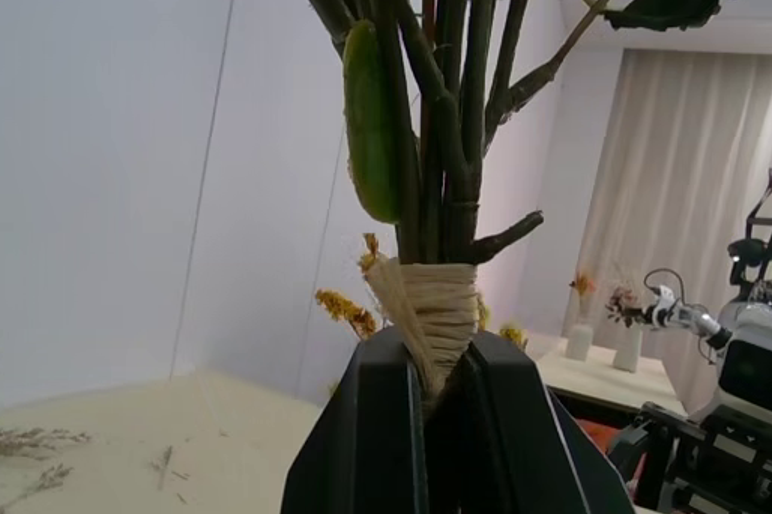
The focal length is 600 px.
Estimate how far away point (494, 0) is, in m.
0.087
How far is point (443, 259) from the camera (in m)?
0.093
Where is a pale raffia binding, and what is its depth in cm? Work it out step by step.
Location: (425, 314)
Opposite edges: (399, 330), (477, 294)
Apparent size = √((477 - 399)² + (330 - 294)²) = 86 px
Actual size ≈ 1.2 cm
Depth = focal length × actual size / apparent size = 600 × 1.2 / 86 = 8.4 cm
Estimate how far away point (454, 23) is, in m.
0.088
